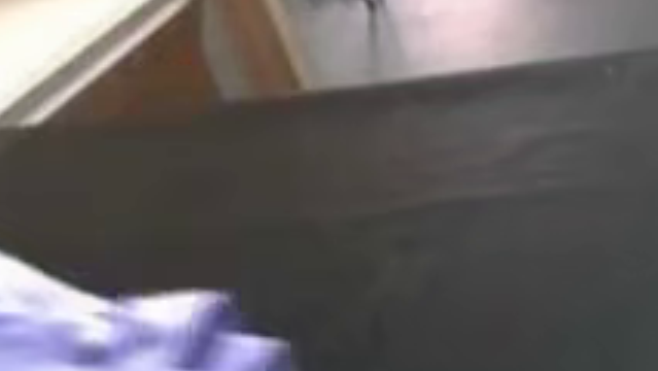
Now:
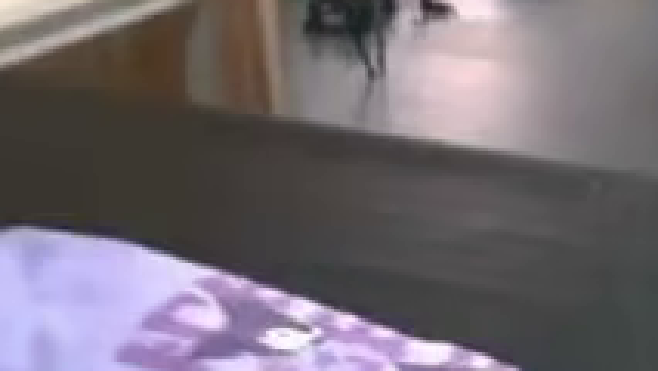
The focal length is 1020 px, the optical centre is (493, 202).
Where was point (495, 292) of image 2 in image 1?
[548, 191]
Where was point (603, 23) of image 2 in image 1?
out of view
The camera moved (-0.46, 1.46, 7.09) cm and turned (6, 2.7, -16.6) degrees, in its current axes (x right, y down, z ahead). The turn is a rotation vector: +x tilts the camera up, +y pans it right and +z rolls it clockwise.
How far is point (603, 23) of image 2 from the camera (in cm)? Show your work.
In image 1: out of view, so can't triangulate
Depth by eye ≈ 412.3 cm
